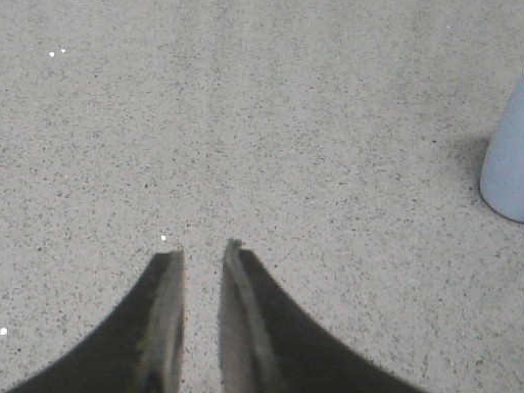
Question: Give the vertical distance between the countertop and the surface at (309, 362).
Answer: 22.2 cm

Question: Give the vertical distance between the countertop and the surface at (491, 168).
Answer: 3.2 cm

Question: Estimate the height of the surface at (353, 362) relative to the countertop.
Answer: 22.2 cm

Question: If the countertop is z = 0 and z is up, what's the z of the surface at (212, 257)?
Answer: 0.0 cm

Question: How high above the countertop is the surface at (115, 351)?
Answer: 22.0 cm

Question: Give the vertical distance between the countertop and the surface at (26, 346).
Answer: 0.0 cm

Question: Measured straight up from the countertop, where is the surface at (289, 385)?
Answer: 22.6 cm

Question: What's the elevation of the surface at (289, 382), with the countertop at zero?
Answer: 22.6 cm

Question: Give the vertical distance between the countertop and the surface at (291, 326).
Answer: 21.5 cm

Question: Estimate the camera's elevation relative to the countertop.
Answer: 29.3 cm

